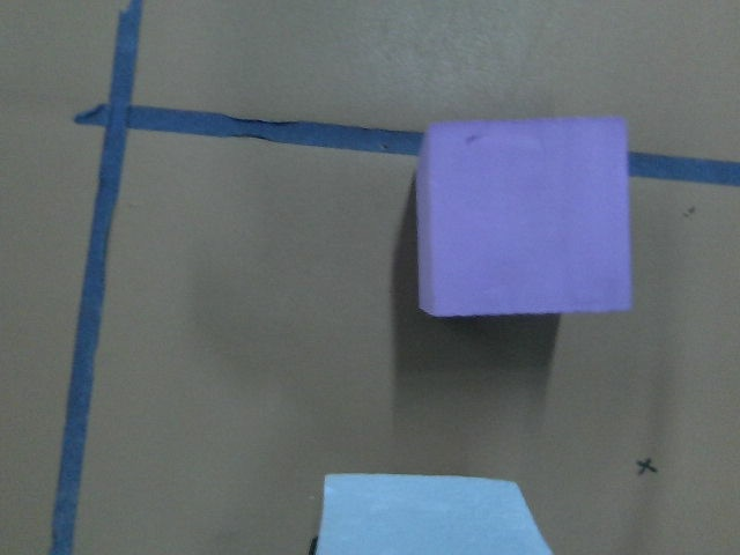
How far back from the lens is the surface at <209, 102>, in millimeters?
Around 221mm

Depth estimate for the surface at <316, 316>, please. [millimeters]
Around 219mm

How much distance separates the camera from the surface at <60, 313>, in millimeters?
Around 220mm

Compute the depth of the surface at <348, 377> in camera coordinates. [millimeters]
Around 219mm

